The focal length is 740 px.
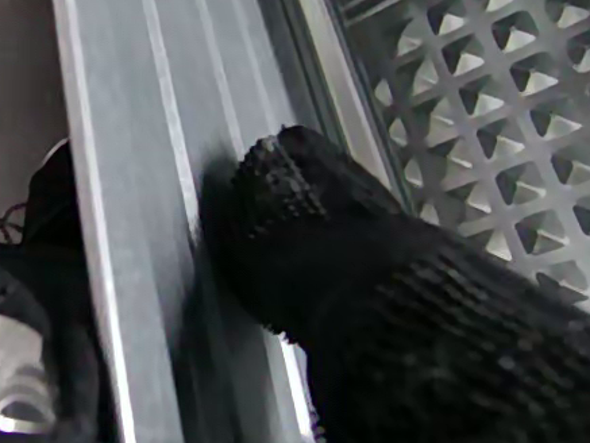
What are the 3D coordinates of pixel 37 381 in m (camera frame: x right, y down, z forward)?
(-0.023, 0.014, 0.063)

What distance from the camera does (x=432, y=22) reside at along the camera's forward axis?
356mm

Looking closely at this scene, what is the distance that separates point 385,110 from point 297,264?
281 mm

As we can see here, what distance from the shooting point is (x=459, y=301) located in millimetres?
71

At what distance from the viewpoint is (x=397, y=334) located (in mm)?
72

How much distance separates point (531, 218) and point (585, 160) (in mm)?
30

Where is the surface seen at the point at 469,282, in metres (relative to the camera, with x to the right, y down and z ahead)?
(0.015, 0.005, 0.073)

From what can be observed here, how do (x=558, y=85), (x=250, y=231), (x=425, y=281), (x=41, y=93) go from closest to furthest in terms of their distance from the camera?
(x=425, y=281)
(x=250, y=231)
(x=41, y=93)
(x=558, y=85)

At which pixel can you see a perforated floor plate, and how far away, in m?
(563, 126), 0.327 m

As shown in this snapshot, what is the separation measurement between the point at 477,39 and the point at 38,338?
31.2 cm

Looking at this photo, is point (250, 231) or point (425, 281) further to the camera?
point (250, 231)

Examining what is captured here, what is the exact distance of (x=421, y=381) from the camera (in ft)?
0.227

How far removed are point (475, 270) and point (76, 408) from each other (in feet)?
0.126

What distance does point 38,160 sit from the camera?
204mm

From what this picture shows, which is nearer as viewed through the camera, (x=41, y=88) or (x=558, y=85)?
(x=41, y=88)

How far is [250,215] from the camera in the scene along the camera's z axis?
10.1cm

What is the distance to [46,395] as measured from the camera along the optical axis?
63mm

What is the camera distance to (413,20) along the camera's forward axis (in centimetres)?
36.0
